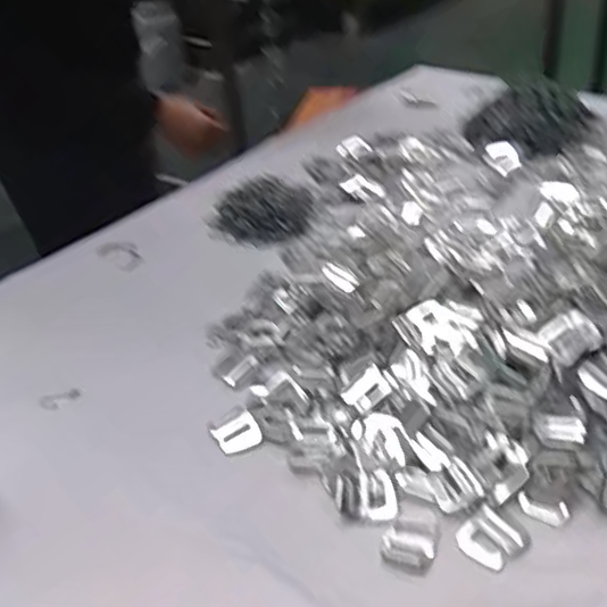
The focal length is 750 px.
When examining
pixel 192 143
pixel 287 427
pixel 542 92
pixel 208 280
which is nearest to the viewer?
pixel 287 427

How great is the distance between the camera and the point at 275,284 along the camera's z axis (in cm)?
79.1

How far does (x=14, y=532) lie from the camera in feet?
2.25

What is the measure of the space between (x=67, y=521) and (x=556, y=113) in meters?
0.83

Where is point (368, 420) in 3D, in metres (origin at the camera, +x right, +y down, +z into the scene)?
(0.054, 0.097, 0.620)

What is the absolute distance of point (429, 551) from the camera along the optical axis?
532 millimetres

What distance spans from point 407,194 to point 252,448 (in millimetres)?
456

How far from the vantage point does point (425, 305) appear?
2.249 ft

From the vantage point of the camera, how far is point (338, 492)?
570 mm

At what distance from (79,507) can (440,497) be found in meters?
0.34

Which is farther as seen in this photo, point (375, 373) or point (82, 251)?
point (82, 251)

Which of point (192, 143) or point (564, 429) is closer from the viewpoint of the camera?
point (564, 429)

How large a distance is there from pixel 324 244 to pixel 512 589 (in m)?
0.48

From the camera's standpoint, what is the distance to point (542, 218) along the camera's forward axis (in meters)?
0.88

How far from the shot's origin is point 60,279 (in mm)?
903

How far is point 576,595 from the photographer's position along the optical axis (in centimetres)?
49.0

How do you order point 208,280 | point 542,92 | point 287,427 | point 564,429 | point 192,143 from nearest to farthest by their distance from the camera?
point 564,429 < point 287,427 < point 208,280 < point 542,92 < point 192,143

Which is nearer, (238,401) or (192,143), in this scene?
(238,401)

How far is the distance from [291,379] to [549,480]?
9.39 inches

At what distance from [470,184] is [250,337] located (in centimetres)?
41.1

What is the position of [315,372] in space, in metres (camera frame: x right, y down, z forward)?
(0.011, 0.062, 0.677)

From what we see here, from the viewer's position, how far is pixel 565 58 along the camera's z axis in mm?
2011

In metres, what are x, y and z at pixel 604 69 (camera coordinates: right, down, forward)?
(0.862, -0.670, 2.096)
